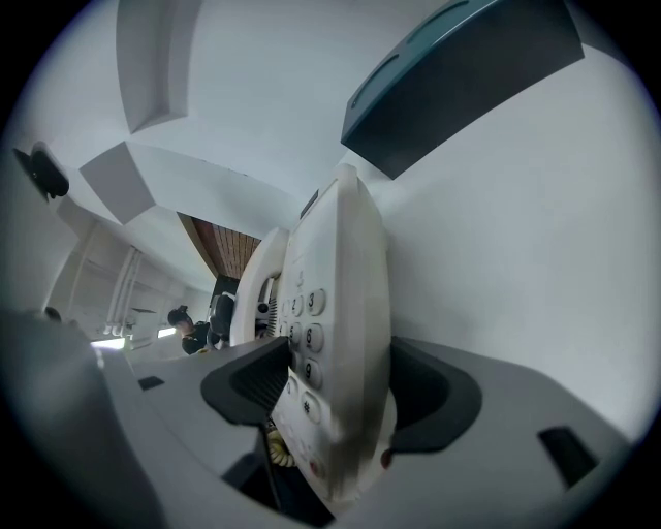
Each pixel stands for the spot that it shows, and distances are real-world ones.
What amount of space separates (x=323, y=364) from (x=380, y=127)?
6.10 inches

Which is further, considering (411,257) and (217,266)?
(217,266)

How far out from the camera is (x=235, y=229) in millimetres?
660

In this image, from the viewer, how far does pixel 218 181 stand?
0.402 meters

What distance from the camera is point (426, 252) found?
9.8 centimetres

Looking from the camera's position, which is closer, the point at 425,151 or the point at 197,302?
the point at 425,151

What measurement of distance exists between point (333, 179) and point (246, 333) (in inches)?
6.11

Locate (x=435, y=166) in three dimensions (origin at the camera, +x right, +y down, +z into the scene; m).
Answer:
(0.082, -0.076, 0.099)

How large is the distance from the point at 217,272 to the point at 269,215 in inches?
85.04

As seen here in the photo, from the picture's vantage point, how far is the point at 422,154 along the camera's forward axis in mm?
106

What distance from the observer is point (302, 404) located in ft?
0.227

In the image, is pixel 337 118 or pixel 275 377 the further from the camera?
pixel 337 118

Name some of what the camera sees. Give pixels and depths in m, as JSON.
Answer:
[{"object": "cream-white plastic desk telephone", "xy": [346, 301], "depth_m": 0.068}]

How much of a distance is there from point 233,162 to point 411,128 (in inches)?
17.79

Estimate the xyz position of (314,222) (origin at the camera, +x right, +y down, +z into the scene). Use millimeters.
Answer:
(-12, -26, 103)

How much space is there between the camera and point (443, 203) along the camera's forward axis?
9.1 centimetres

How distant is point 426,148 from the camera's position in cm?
10.1

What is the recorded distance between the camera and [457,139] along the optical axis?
82 mm
